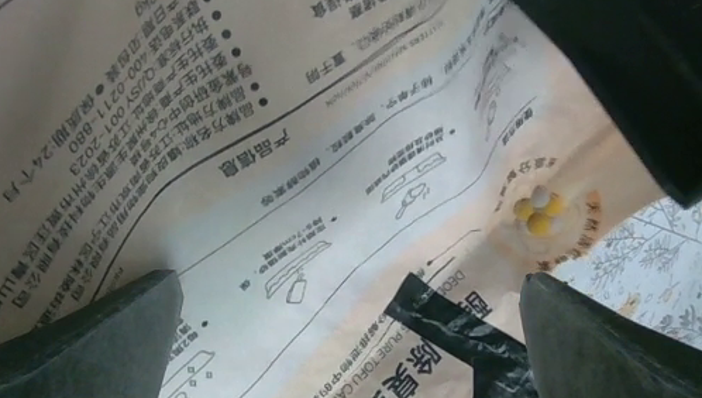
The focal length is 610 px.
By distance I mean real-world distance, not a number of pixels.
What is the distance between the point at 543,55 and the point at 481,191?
0.053 meters

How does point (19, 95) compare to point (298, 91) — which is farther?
point (298, 91)

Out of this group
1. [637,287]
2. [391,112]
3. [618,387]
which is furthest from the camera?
[637,287]

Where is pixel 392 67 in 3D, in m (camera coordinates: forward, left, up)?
(0.163, -0.011, 0.035)

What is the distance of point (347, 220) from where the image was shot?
0.182 m

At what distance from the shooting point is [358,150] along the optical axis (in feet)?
0.557

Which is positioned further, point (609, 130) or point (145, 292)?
point (609, 130)

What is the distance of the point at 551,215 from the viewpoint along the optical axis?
0.777 feet

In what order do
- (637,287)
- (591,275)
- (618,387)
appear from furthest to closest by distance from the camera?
(637,287) > (591,275) > (618,387)

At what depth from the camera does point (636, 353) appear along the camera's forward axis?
92 mm

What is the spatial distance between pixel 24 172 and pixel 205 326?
63 mm

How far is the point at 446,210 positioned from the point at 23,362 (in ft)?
0.483

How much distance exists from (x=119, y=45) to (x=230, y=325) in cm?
8.2

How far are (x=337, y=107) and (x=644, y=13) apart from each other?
8.0 centimetres

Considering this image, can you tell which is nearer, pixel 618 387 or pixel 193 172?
pixel 618 387

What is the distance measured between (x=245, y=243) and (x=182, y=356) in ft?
0.114

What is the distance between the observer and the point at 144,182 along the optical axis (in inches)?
5.11

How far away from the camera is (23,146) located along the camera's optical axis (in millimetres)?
115

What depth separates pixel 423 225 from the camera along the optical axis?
0.206 m

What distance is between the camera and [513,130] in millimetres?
222

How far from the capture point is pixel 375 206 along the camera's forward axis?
0.613 feet

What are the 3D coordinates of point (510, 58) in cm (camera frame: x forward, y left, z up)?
(20.7, -5.5, 4.8)

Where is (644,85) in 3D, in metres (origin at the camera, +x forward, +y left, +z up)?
(0.154, -0.076, 0.029)
